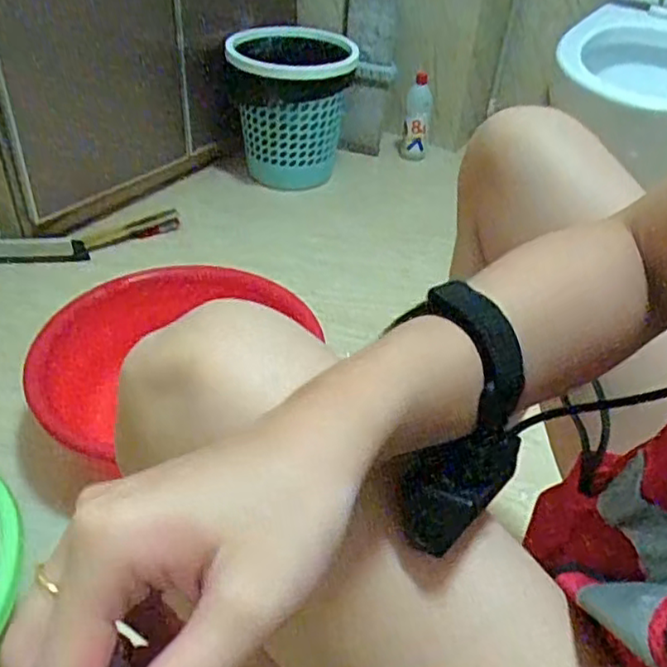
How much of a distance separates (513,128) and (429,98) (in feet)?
3.151

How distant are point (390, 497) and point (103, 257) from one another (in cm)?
104.3

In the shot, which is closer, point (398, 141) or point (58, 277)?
point (58, 277)

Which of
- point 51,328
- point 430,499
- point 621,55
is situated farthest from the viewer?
point 621,55

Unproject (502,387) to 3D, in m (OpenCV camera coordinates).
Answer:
(0.069, 0.022, 0.267)

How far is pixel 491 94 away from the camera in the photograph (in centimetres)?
158.2

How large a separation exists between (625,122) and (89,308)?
2.873 ft

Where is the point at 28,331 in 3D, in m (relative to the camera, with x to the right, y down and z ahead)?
(-0.463, -0.003, 0.995)

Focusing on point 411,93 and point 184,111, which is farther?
point 411,93

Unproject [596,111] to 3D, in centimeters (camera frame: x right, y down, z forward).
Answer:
(42.3, -35.7, 105.4)

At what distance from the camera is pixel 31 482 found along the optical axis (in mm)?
813

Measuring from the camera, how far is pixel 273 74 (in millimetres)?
1209

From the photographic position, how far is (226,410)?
357mm

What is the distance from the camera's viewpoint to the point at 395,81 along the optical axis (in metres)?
1.411

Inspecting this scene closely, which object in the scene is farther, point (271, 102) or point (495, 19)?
point (495, 19)

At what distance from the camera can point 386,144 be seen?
1484mm

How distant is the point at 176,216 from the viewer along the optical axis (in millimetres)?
1245

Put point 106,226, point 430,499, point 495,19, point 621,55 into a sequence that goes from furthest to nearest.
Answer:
point 495,19, point 106,226, point 621,55, point 430,499

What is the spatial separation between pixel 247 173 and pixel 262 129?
0.092m

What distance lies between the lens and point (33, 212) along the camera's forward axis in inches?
45.58

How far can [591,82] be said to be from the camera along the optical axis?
104.9 cm

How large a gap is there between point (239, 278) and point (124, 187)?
15.10 inches

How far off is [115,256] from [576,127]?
89.1cm
